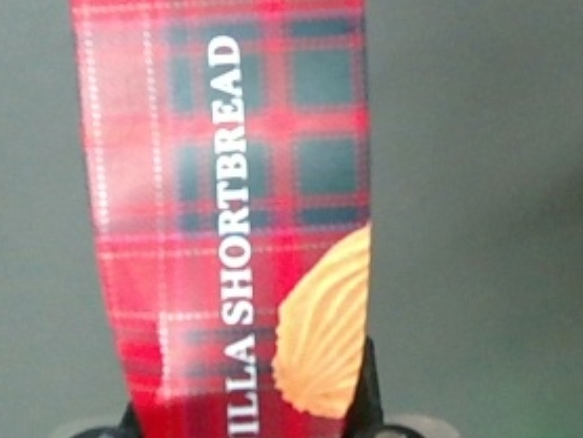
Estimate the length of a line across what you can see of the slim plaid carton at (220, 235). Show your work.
Real span ≈ 3.9 cm
Edge pixels: (95, 245), (366, 225)
Span in pixels = √((366 - 95)² + (245 - 225)²) = 272 px
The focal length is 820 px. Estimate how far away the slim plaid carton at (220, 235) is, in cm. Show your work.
Depth = focal length · real span / span in pixels = 820 · 3.9 / 272 = 11.8 cm
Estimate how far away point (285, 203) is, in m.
0.12
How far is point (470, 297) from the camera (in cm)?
63.8
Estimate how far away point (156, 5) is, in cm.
11.3
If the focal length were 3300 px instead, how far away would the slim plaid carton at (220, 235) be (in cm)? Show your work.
Depth = focal length · real span / span in pixels = 3300 · 3.9 / 272 = 47.3 cm
